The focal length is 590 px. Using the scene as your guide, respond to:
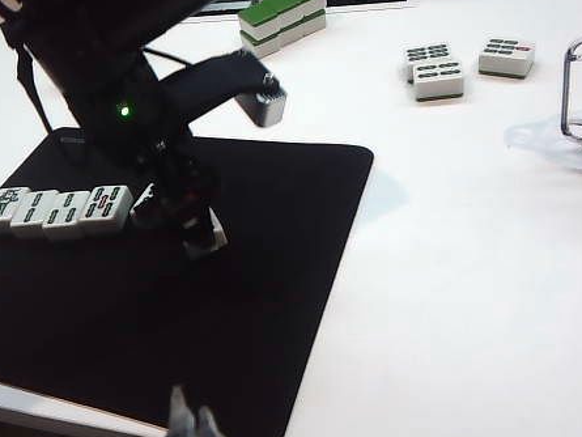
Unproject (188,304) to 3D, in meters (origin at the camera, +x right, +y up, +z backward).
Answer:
(-0.076, -0.064, -0.442)

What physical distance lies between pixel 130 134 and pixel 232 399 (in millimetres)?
180

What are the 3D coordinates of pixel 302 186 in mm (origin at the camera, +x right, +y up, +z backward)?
(10, 28, -516)

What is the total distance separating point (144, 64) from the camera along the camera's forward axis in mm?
358

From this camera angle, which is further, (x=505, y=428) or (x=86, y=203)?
(x=86, y=203)

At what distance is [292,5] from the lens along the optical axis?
2.209ft

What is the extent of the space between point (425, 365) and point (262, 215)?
0.18 metres

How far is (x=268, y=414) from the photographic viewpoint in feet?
1.22

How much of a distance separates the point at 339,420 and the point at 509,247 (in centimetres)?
17.6

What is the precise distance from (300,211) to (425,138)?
0.14m

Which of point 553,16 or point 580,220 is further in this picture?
point 553,16

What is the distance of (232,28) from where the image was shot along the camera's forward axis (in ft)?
2.48

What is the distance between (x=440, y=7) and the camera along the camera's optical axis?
2.289 feet

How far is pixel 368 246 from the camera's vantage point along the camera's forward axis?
0.46 metres

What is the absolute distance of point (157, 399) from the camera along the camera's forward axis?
390mm

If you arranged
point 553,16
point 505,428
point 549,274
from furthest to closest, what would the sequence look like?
point 553,16 > point 549,274 > point 505,428

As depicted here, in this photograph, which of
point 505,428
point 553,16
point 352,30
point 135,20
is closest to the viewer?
point 135,20

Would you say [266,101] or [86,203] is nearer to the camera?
[266,101]

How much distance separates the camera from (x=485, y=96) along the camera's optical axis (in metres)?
0.57

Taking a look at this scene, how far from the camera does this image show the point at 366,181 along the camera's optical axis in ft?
1.67

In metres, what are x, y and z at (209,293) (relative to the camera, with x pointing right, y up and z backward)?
(-0.061, -0.057, -0.447)

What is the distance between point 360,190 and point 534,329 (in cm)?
17.3

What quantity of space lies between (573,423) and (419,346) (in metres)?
0.09
